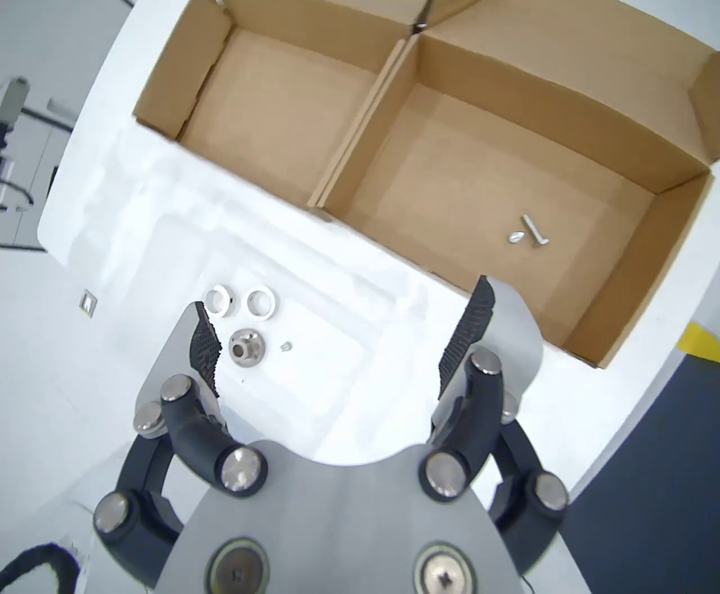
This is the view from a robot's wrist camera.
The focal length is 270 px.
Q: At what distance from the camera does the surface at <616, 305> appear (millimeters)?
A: 246 millimeters
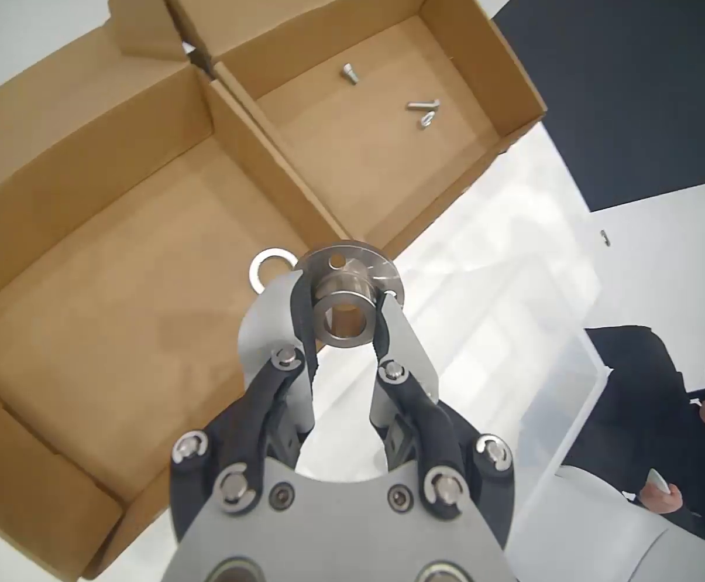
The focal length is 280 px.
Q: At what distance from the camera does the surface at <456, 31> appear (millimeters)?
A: 351 millimeters
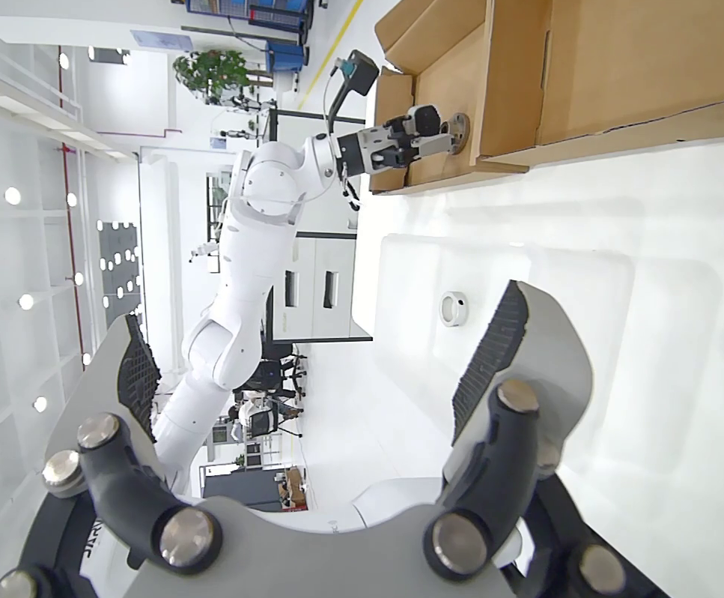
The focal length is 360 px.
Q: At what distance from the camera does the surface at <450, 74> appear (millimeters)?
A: 536 millimeters
